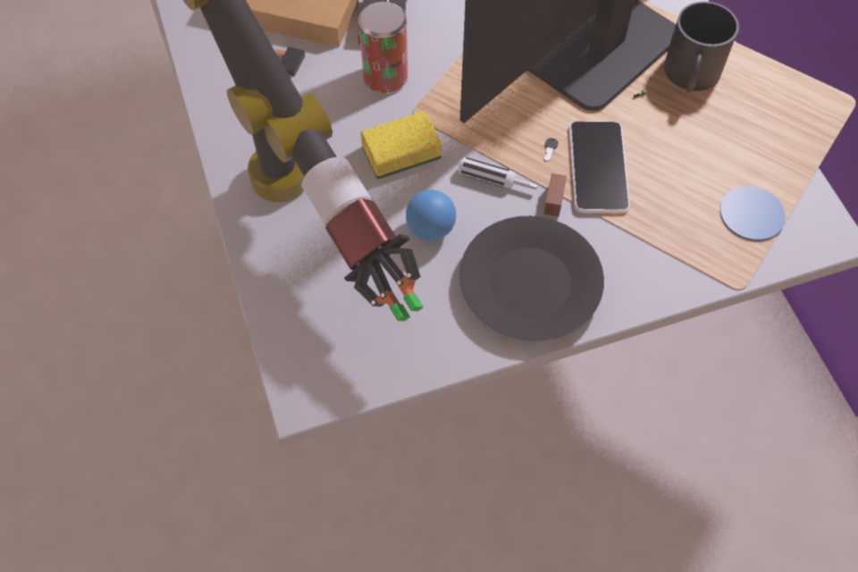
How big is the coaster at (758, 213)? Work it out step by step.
Actual size ≈ 8.5 cm
Edges: (720, 213), (784, 213)
Apparent size = 784 − 720 = 64 px
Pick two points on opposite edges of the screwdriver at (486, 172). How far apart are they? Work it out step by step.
Actual size ≈ 10.9 cm
Edges: (459, 164), (536, 187)
Apparent size = √((536 − 459)² + (187 − 164)²) = 80 px
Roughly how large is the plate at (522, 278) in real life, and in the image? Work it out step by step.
Actual size ≈ 18.4 cm
Edges: (459, 278), (603, 278)
Apparent size = 603 − 459 = 144 px
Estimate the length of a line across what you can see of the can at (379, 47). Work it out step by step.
Actual size ≈ 6.3 cm
Edges: (361, 49), (406, 46)
Apparent size = √((406 − 361)² + (49 − 46)²) = 45 px
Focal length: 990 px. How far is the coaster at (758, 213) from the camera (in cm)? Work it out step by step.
Depth = focal length × actual size ÷ apparent size = 990 × 8.5 ÷ 64 = 131.5 cm
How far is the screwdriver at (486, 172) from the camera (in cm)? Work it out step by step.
Depth = focal length × actual size ÷ apparent size = 990 × 10.9 ÷ 80 = 134.9 cm
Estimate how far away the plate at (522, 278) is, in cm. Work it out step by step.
Depth = focal length × actual size ÷ apparent size = 990 × 18.4 ÷ 144 = 126.5 cm
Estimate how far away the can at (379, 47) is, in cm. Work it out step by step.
Depth = focal length × actual size ÷ apparent size = 990 × 6.3 ÷ 45 = 138.6 cm
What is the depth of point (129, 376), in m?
2.08
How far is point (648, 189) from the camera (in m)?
1.35
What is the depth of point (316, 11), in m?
1.47
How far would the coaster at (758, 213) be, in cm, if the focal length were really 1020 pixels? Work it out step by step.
Depth = focal length × actual size ÷ apparent size = 1020 × 8.5 ÷ 64 = 135.5 cm
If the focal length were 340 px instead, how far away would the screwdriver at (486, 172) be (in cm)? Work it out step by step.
Depth = focal length × actual size ÷ apparent size = 340 × 10.9 ÷ 80 = 46.3 cm
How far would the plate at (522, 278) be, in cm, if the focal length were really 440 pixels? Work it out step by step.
Depth = focal length × actual size ÷ apparent size = 440 × 18.4 ÷ 144 = 56.2 cm
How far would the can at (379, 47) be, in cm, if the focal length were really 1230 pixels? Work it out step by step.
Depth = focal length × actual size ÷ apparent size = 1230 × 6.3 ÷ 45 = 172.2 cm
